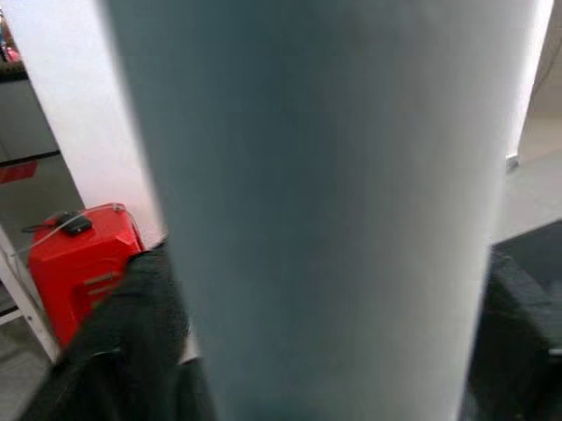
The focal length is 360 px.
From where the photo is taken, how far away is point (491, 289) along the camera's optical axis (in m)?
0.07

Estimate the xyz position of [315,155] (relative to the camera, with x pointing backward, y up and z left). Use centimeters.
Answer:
(-5.2, 0.7, -0.5)

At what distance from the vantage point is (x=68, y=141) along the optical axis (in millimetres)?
1022

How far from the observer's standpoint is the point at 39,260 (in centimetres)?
88.2

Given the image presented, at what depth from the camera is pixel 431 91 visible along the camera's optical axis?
0.05m

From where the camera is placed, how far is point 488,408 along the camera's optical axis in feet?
0.22

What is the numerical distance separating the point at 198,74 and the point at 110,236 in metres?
1.00

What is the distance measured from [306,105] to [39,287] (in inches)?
43.04

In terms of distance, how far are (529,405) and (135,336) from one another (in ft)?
0.22

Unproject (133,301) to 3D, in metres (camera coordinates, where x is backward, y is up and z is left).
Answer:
(-0.066, -0.017, 0.028)

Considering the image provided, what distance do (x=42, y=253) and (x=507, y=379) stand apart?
1070 mm

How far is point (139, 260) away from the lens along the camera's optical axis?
0.08 m

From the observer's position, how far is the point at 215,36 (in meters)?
0.05

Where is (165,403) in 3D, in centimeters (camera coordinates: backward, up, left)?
(-6.6, -3.7, 2.2)

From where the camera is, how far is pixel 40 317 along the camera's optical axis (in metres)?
1.08

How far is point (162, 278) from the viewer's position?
0.07 metres
